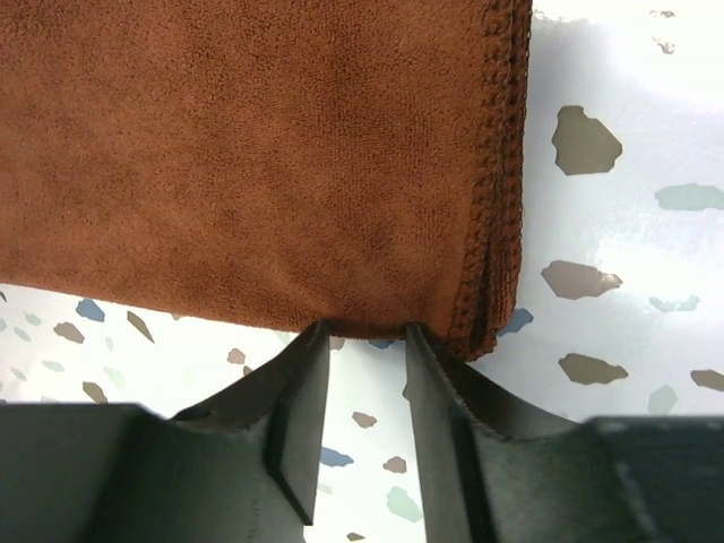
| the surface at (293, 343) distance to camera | 11.9 cm. |
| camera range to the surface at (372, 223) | 13.2 cm. |
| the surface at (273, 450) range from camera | 6.3 cm. |
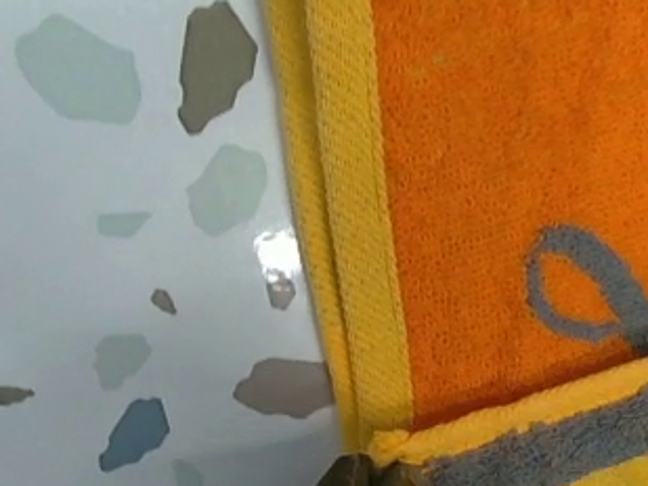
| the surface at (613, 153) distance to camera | 15.3 cm. |
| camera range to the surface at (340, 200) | 14.2 cm. |
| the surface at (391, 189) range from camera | 14.4 cm. |
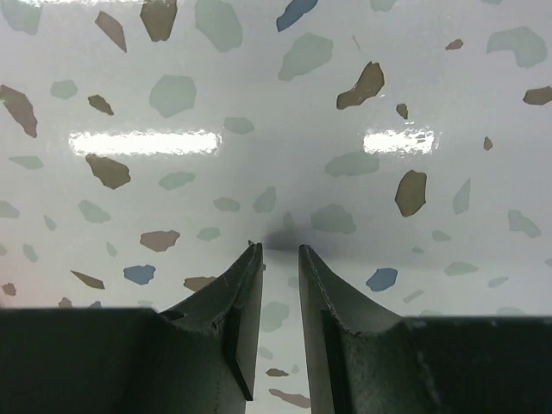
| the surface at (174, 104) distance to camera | 12.9 cm. |
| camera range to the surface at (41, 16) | 11.9 cm. |
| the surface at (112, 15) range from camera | 11.6 cm. |
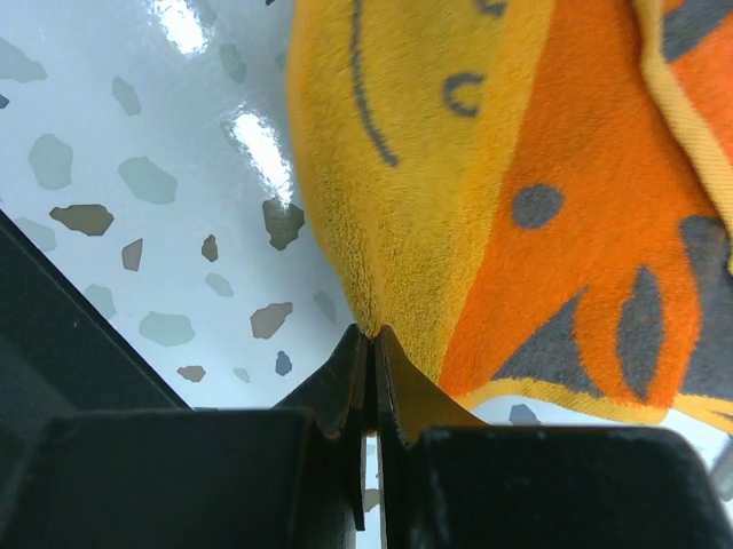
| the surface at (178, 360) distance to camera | 18.3 cm. |
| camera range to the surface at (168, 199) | 15.6 cm. |
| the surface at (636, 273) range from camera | 17.4 cm. |
